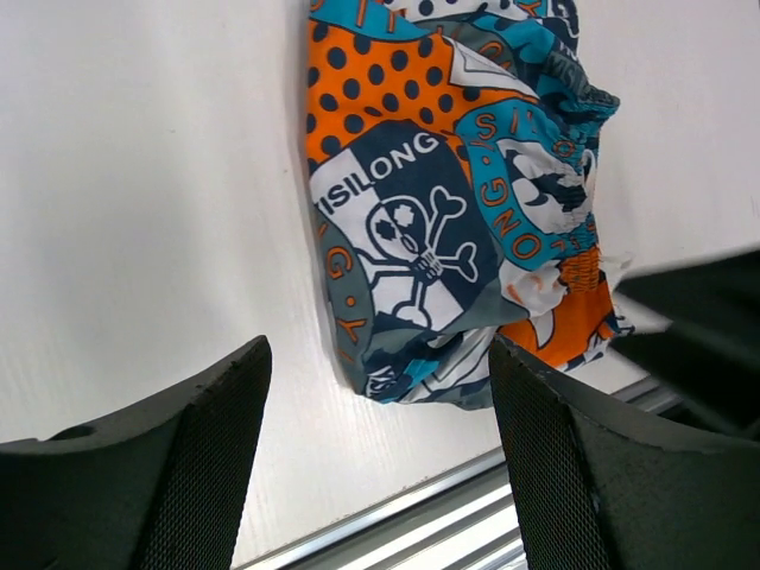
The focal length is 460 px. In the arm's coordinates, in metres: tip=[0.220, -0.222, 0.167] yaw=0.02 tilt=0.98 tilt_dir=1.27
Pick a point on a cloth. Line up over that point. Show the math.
Cloth: at (455, 119)
Spot straight below the gripper: (278, 323)
Error right in the picture ≈ 0.123 m
Error up in the picture ≈ 0.146 m
Picture right, in the arm's axes = (cos(yaw), sin(yaw)) = (cos(0.02), sin(0.02)) = (1.000, 0.020)
Picture up, in the arm's axes = (-sin(yaw), cos(yaw)) = (-0.020, 1.000)
Move = error right × picture right + error up × picture up = 0.123 × (1.000, 0.020) + 0.146 × (-0.020, 1.000) = (0.120, 0.148) m
New position = tip + move = (0.220, -0.222) + (0.120, 0.148) = (0.340, -0.074) m
Distance to move = √(0.120² + 0.148²) = 0.191 m
Lined up before moving (within 0.02 m)? 0.191 ≥ 0.02, so no
